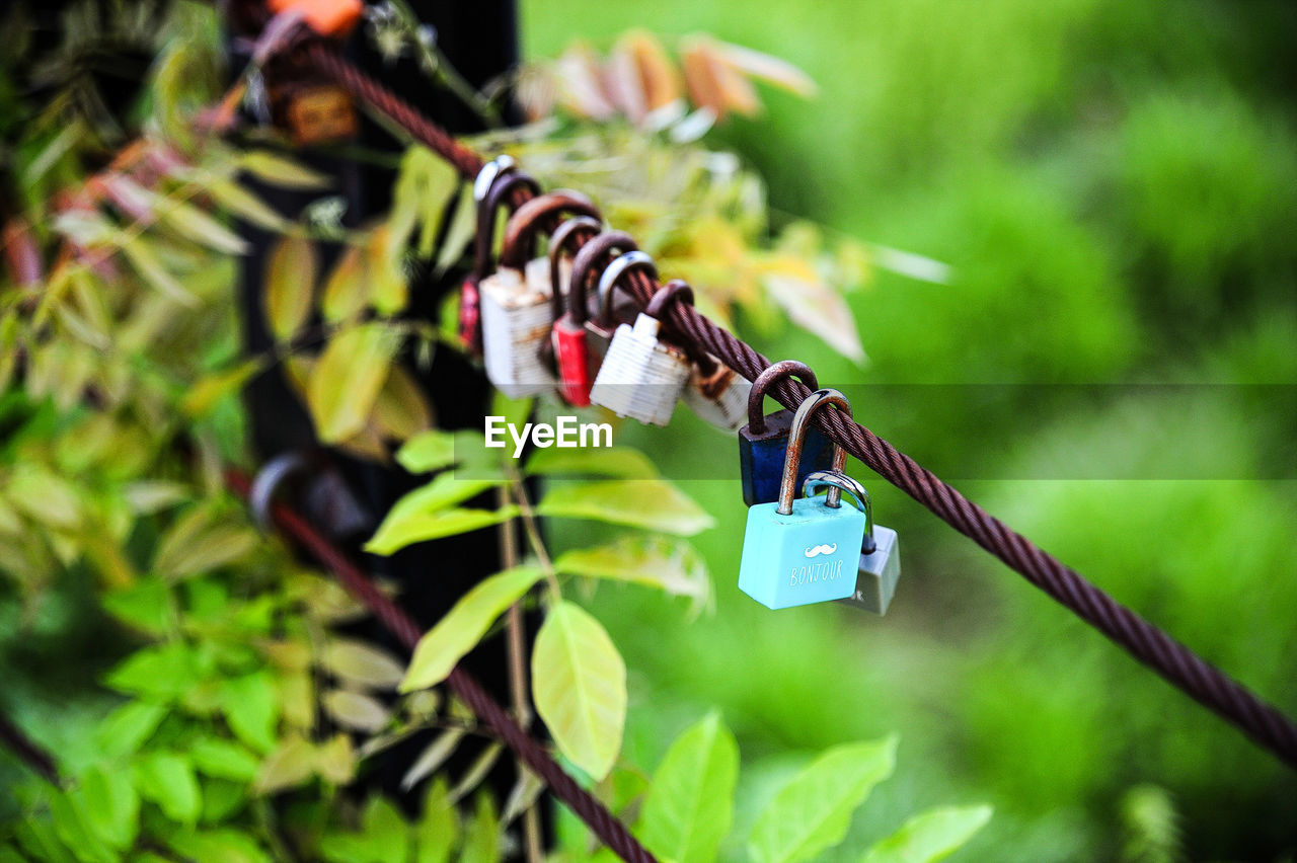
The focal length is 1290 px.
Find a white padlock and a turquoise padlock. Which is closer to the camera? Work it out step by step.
White padlock: at (523, 295), depth ≈ 48.8 cm
Turquoise padlock: at (803, 532), depth ≈ 40.5 cm
Comparison: 40.5 < 48.8
Answer: turquoise padlock
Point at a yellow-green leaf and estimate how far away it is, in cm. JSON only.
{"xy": [629, 505], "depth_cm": 55.2}
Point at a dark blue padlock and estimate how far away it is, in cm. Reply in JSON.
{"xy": [776, 439], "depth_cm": 41.4}
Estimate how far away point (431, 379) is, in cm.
67.7
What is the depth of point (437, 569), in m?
0.695
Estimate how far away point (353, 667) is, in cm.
67.5
